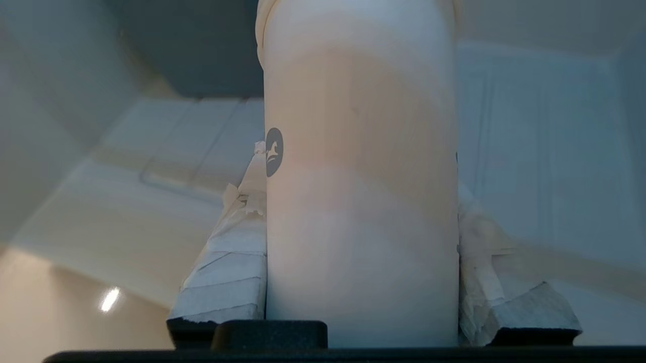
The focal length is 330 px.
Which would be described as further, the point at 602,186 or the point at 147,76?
the point at 147,76

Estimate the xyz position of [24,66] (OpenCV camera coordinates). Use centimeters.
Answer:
(-15.3, -6.0, 16.6)

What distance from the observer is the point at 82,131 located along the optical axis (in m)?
0.198

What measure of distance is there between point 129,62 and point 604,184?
10.83 inches

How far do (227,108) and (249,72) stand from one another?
0.091 ft

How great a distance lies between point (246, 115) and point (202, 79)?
0.126ft

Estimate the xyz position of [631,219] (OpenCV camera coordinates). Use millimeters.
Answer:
(132, 16, 141)

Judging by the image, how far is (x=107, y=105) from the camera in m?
0.207

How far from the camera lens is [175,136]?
0.205m

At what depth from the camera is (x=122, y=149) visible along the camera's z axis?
0.204 metres

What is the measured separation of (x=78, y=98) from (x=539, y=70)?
27.1cm

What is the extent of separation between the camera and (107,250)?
16.9 centimetres

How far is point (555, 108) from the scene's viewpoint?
6.92 inches

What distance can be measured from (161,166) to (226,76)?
0.068m

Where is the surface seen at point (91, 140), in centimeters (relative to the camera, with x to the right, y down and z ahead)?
(-14.6, -2.6, 20.3)

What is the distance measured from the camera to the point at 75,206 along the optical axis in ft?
0.612

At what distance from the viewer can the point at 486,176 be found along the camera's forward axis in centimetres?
16.3

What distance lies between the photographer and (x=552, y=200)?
150 mm

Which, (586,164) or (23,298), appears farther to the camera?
(23,298)
